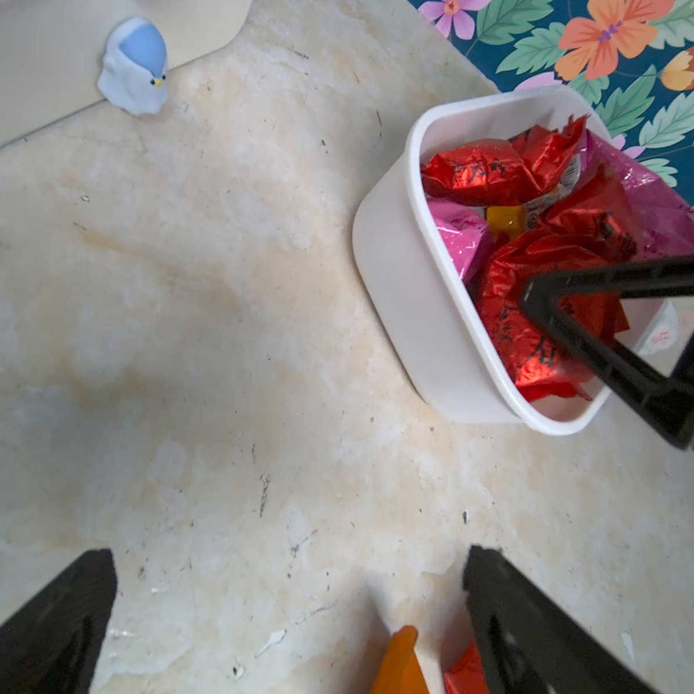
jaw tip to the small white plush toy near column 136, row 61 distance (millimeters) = 177
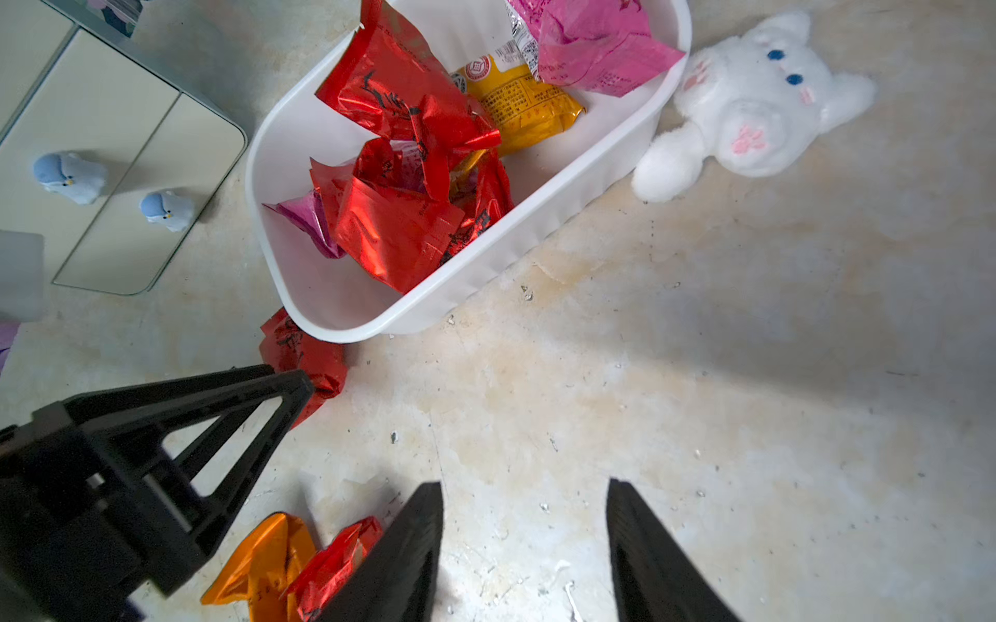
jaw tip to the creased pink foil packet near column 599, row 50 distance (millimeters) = 160
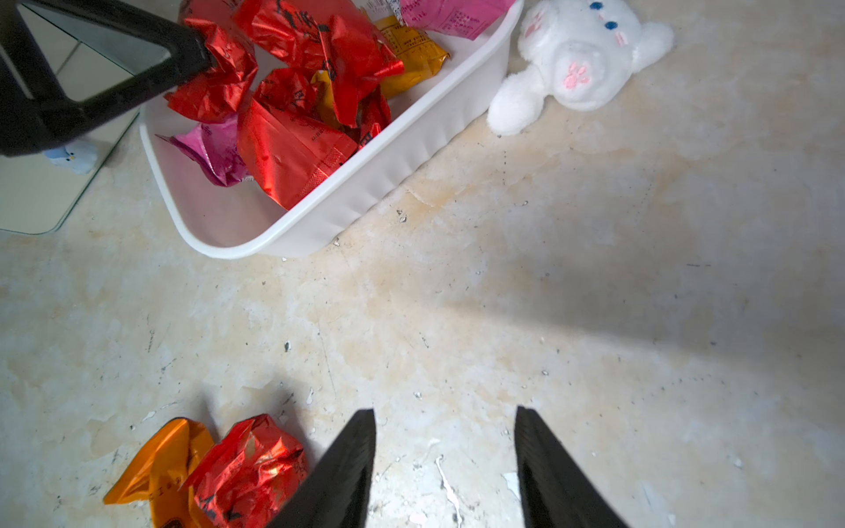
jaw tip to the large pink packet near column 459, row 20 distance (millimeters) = 189
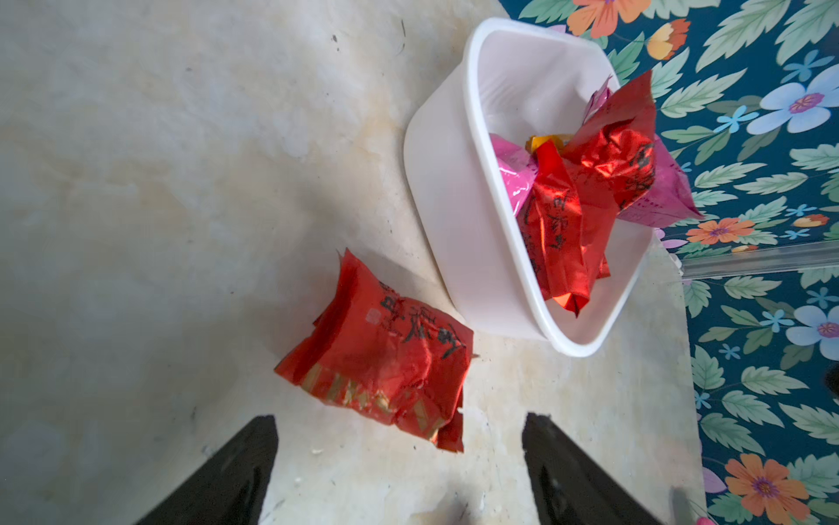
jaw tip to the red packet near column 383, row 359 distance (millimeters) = 26
